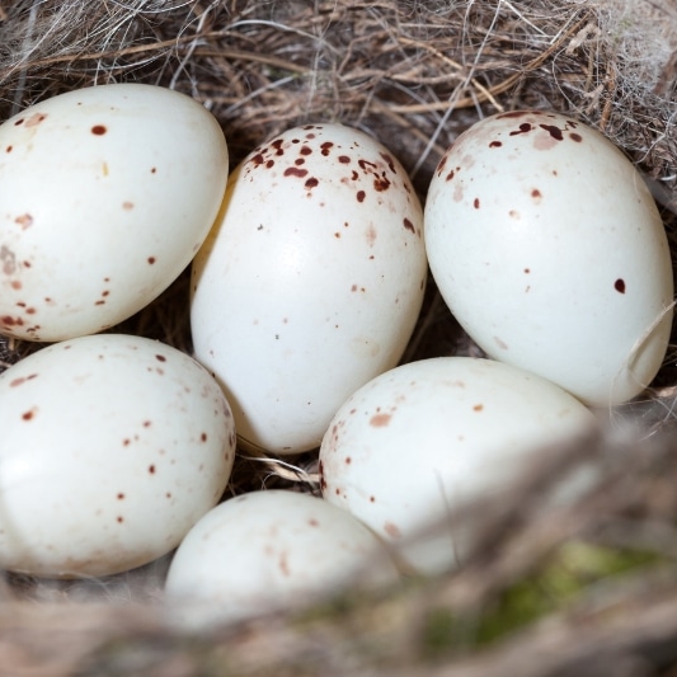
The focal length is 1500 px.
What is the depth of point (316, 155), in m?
0.083
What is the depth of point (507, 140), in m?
0.080
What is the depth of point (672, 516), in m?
0.060
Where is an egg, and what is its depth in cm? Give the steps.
Position in the image: (308, 282)
Endpoints: (262, 447), (348, 130)
Size in the image = √((348 - 262)² + (447 - 130)²) = 328 px
Real size ≈ 1.8 cm
Depth = focal length · real size / size in the image = 1500 · 1.8 / 328 = 8.2 cm
